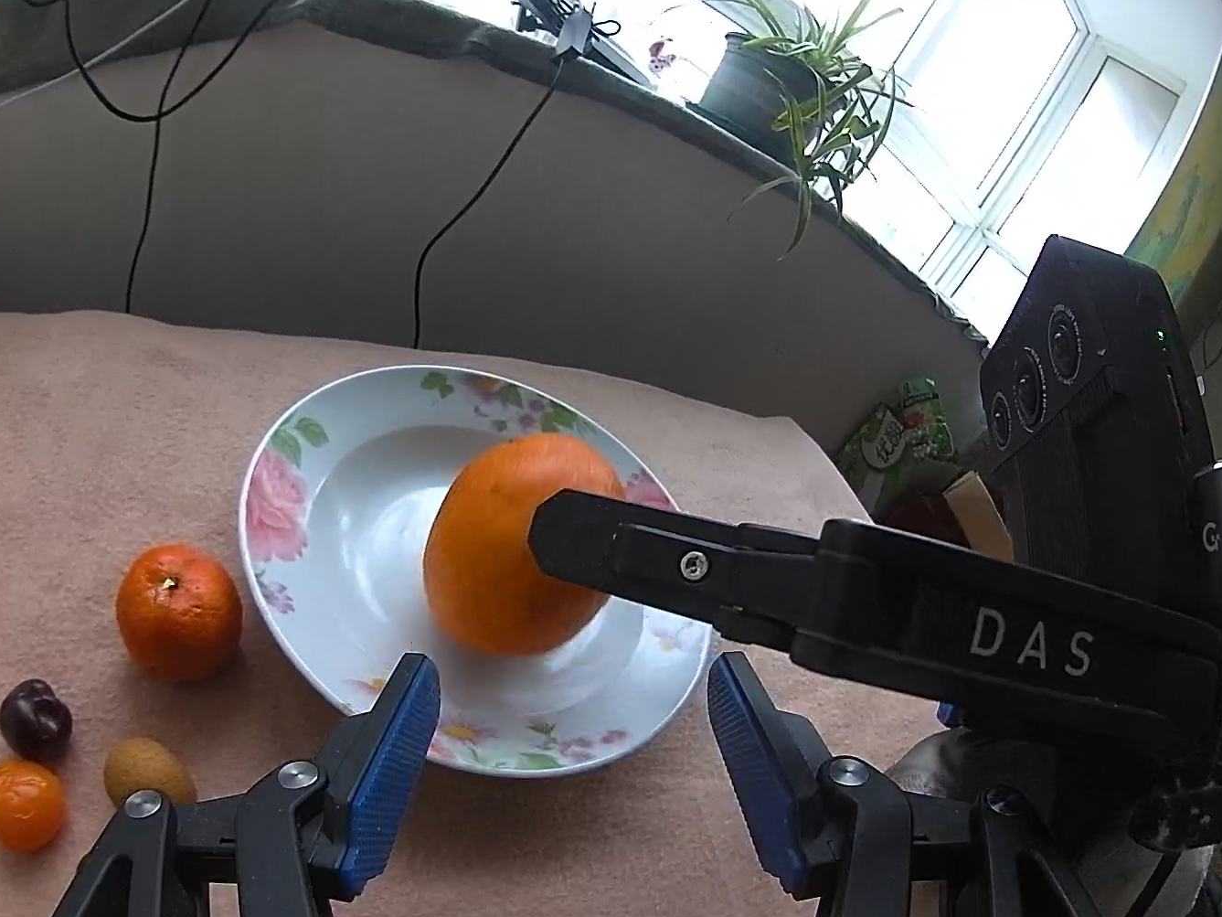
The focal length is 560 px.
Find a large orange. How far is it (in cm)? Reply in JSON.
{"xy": [497, 570], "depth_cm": 14.7}
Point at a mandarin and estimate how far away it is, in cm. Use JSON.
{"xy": [177, 611], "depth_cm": 12.4}
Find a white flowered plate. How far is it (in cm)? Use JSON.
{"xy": [278, 496], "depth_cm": 17.0}
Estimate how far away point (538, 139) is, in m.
0.346
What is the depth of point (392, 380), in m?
0.228
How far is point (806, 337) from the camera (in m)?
0.608
